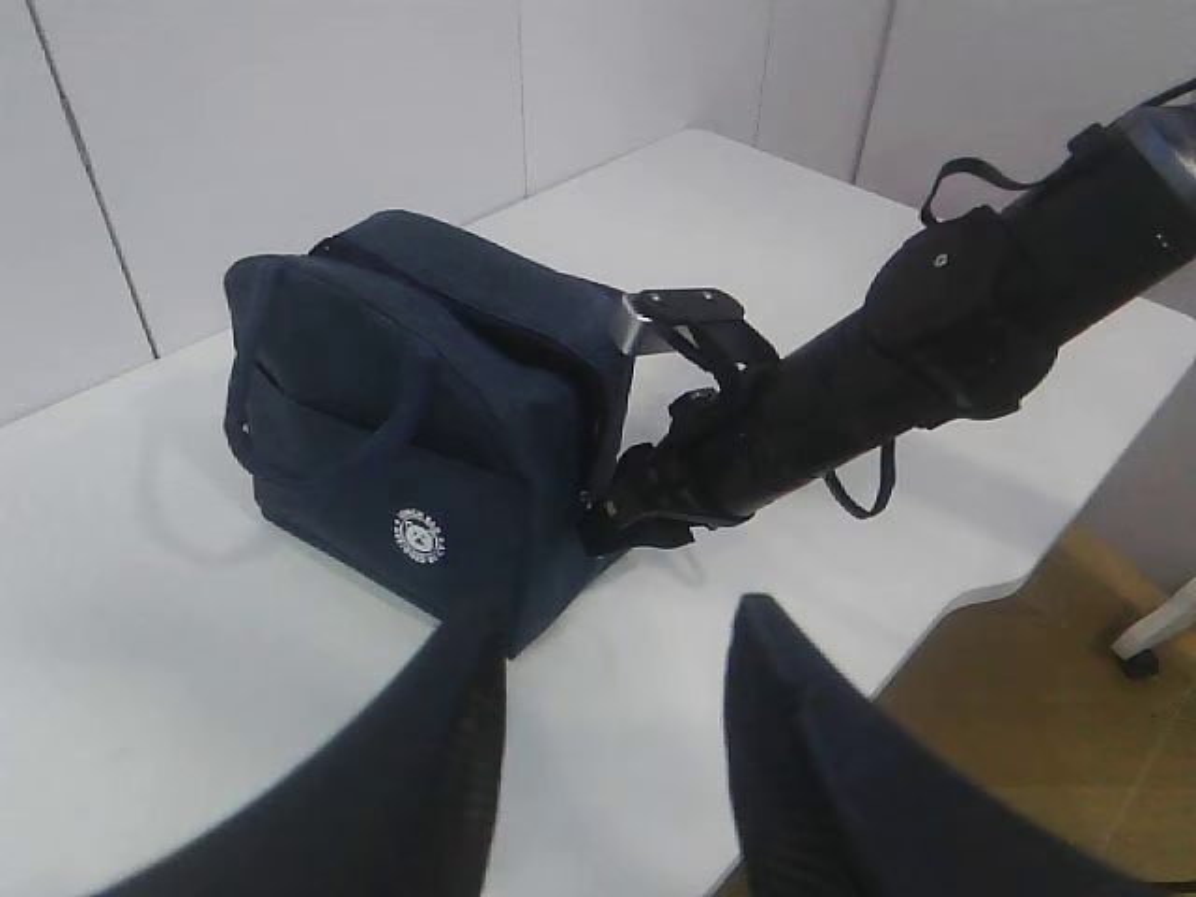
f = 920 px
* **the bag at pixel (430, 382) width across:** 0.203 m
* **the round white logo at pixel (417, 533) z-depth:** 0.488 m
